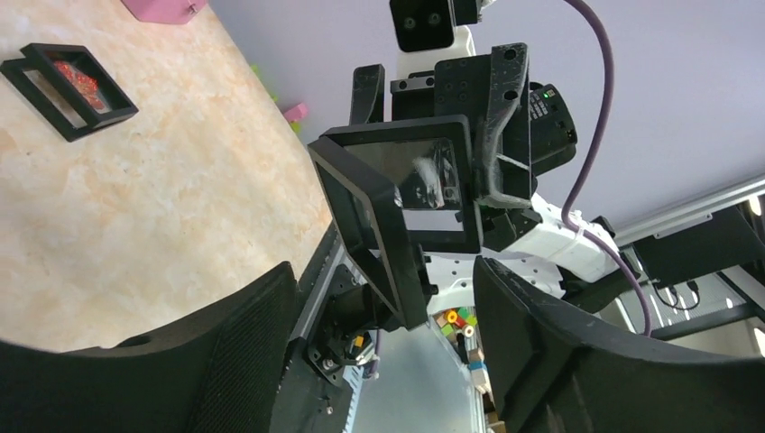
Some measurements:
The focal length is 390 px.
Question: The gripper needs to line up with the black square display box at (43, 54); what side-to-side move does that take?
A. left by 10.6 inches B. right by 10.6 inches
Answer: A.

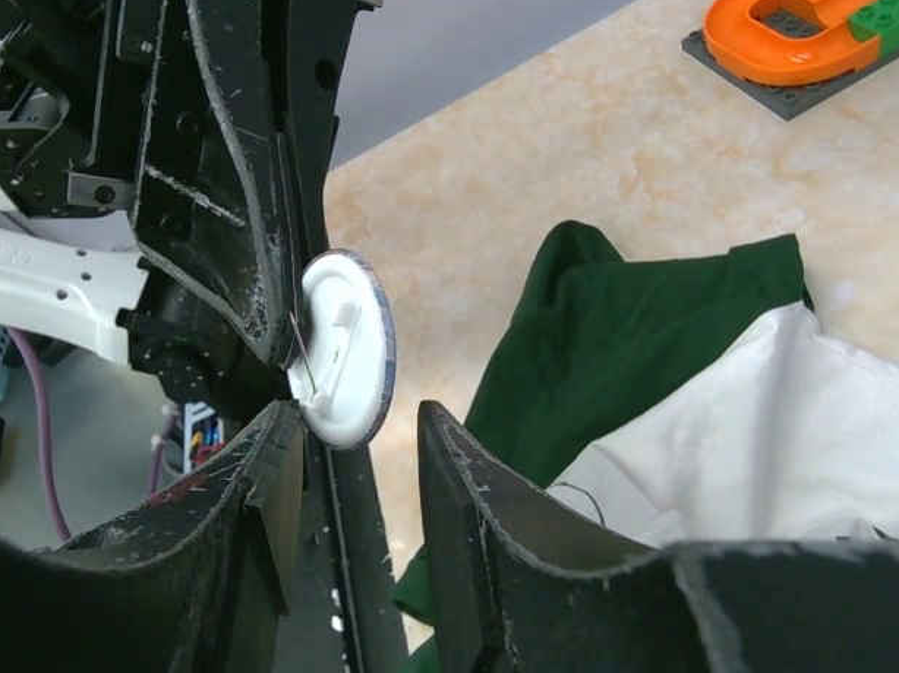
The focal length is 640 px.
Question: The gripper needs to line up with the white garment at (806, 445); what side-to-side move does that take?
A. right by 9.0 inches B. left by 9.0 inches
Answer: A.

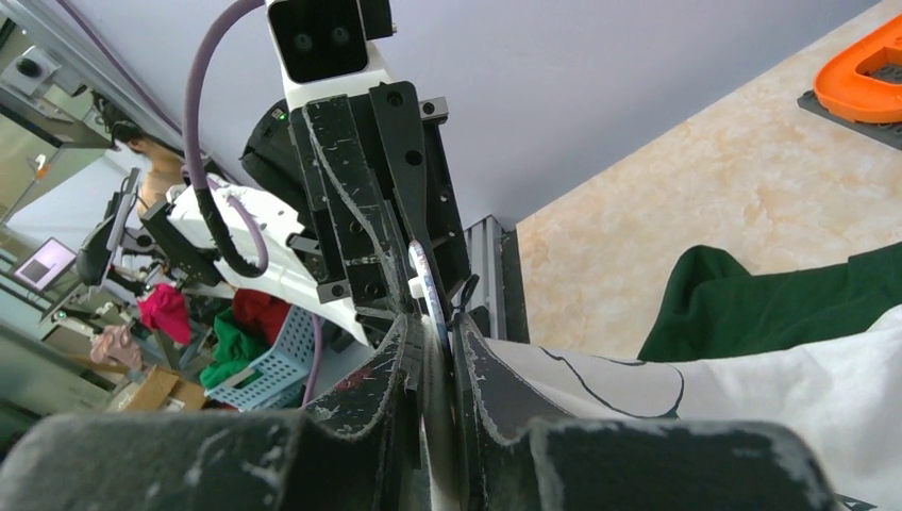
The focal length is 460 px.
Question: The gripper needs to line up with the white garment at (818, 388); what side-to-side move does that take?
A. right by 9.0 inches B. left by 9.0 inches
Answer: A.

